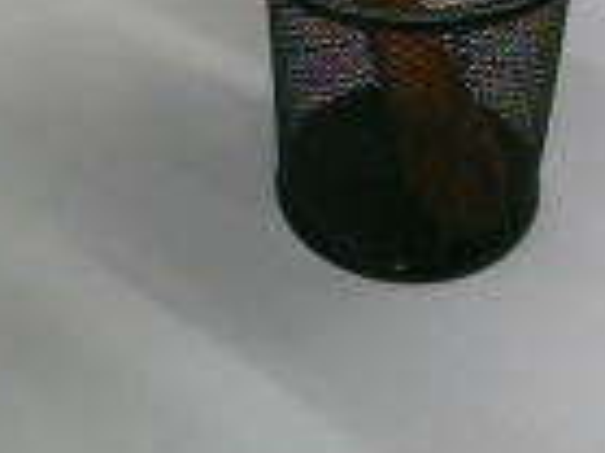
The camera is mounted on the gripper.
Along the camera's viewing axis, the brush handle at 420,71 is 22 centimetres out.
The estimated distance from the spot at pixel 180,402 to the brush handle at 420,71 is 11 centimetres.
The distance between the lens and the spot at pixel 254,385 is 26 centimetres.
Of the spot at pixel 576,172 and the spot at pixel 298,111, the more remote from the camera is the spot at pixel 576,172.
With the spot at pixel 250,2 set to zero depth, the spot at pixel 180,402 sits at -12 centimetres.
